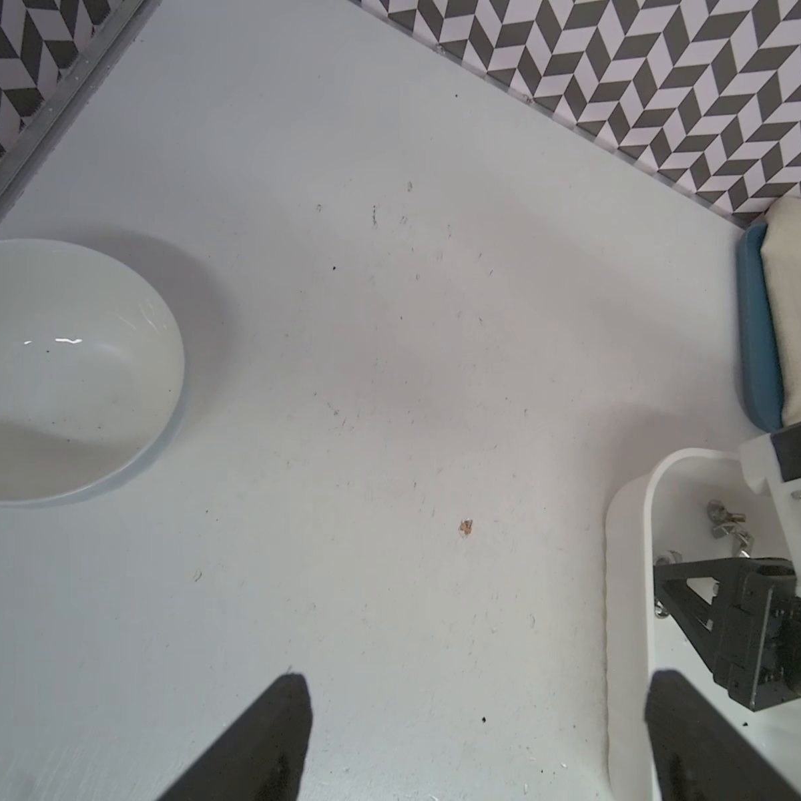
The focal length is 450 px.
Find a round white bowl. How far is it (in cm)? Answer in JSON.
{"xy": [16, 362], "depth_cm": 26.0}
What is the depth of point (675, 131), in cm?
45.9
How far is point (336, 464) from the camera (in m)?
0.30
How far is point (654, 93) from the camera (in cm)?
43.7
